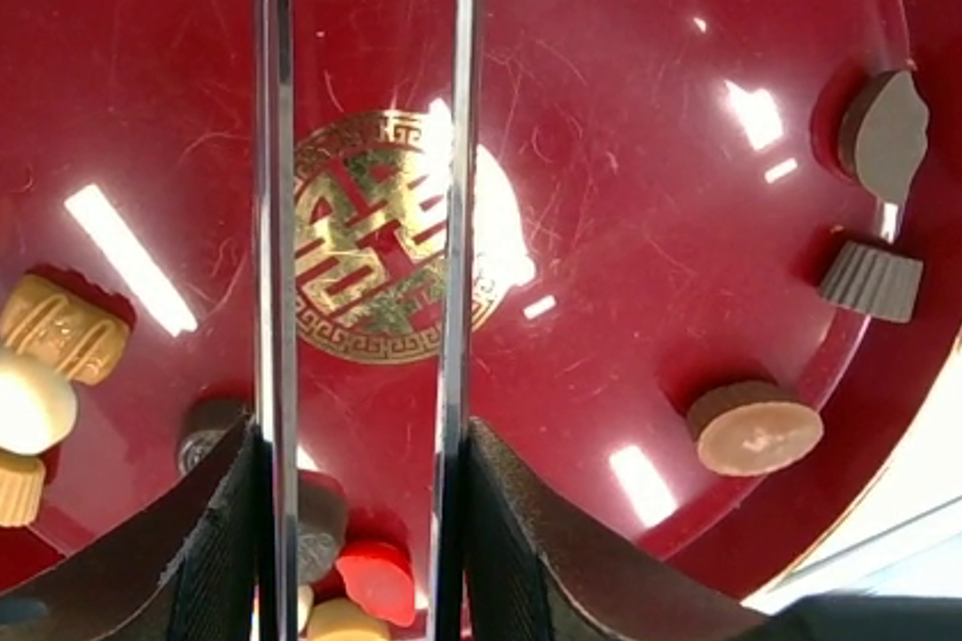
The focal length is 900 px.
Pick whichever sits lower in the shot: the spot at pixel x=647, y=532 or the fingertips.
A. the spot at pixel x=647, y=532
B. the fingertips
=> A. the spot at pixel x=647, y=532
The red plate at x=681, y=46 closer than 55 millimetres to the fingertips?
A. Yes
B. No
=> B. No
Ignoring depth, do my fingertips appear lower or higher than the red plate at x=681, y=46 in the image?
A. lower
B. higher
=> A. lower
